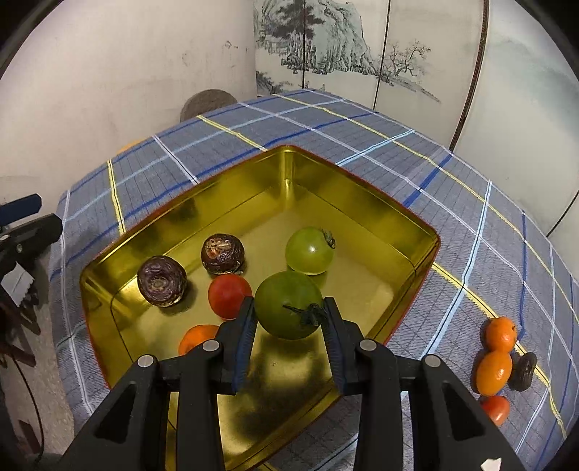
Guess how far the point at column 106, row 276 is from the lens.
13.9 cm

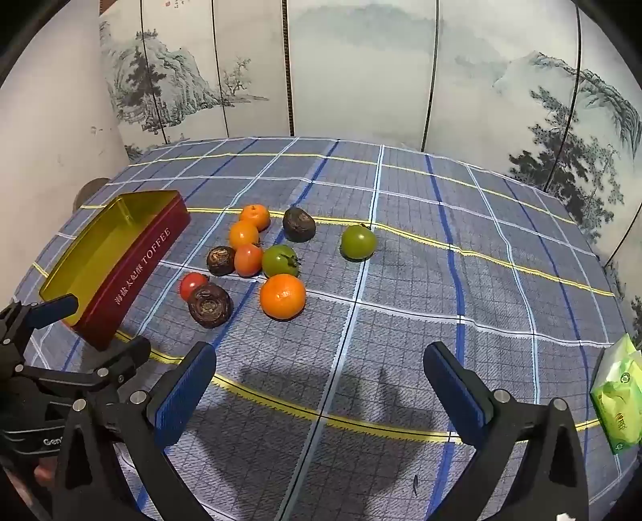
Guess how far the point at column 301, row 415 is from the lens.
16.1 cm

